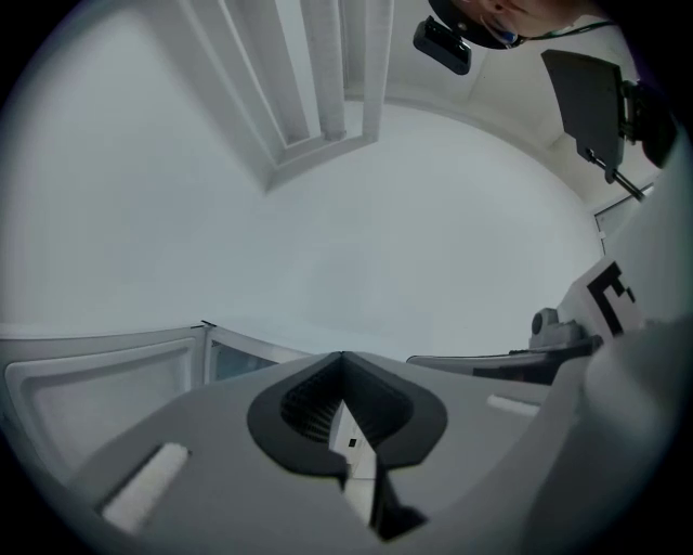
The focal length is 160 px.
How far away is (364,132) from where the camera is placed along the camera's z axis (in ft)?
2.373

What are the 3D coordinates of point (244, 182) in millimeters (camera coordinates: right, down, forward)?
(-417, -386, 567)

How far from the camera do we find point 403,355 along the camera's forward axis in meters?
0.557

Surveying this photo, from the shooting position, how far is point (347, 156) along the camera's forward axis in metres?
0.743

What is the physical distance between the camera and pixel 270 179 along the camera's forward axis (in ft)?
2.414

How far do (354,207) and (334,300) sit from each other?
40.6cm

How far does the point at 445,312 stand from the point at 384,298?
0.256 metres

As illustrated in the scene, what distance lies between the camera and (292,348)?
0.828 feet

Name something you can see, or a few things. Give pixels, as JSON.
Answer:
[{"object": "open door", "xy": [97, 389]}]

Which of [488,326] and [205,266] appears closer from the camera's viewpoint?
[205,266]

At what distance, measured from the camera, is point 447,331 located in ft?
1.848

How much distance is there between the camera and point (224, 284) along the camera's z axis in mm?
560

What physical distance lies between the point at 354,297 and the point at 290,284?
0.256m

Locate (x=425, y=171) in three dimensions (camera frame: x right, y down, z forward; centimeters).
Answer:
(41.4, -52.9, 70.5)

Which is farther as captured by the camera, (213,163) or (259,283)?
(259,283)

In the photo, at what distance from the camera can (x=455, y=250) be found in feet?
2.036

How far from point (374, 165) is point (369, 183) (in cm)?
12.9
